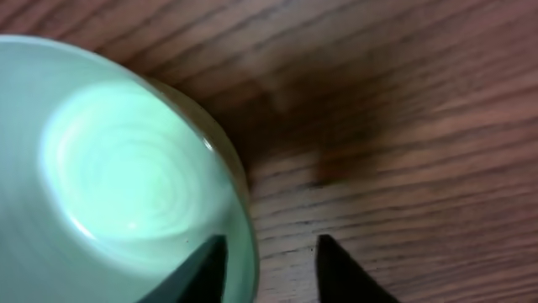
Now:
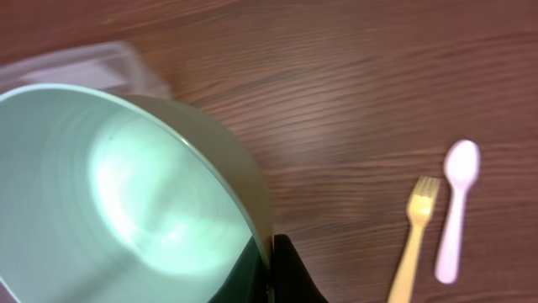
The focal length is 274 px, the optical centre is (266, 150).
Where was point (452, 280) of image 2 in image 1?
out of view
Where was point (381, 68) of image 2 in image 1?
out of view
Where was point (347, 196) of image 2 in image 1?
[387, 222]
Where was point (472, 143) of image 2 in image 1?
out of view
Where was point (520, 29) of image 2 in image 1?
out of view
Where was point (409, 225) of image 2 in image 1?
out of view
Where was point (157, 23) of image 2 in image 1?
out of view
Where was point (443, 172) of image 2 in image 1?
out of view
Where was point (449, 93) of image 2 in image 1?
out of view
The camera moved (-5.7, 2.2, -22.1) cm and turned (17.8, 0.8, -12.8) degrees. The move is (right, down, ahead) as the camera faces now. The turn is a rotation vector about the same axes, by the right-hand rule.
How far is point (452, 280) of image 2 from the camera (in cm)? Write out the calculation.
In image 1: out of view, so can't triangulate
Estimated depth: about 30.0 cm
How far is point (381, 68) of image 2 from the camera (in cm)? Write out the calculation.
In image 1: out of view, so can't triangulate
Estimated depth: about 32.5 cm
